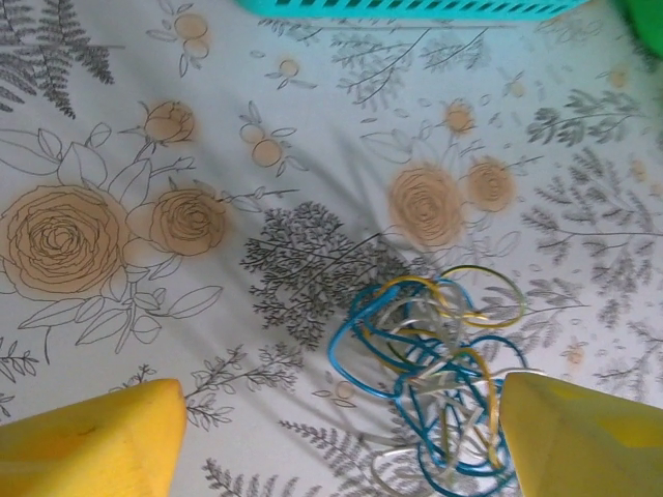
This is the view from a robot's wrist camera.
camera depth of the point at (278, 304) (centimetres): 15.9
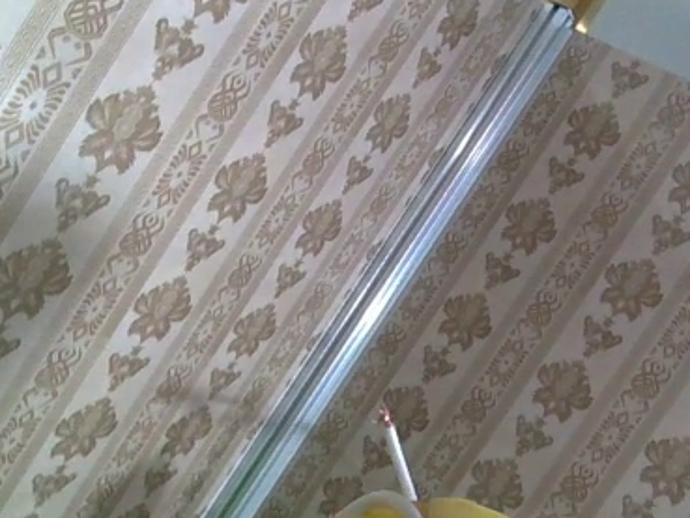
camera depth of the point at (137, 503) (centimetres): 82.4
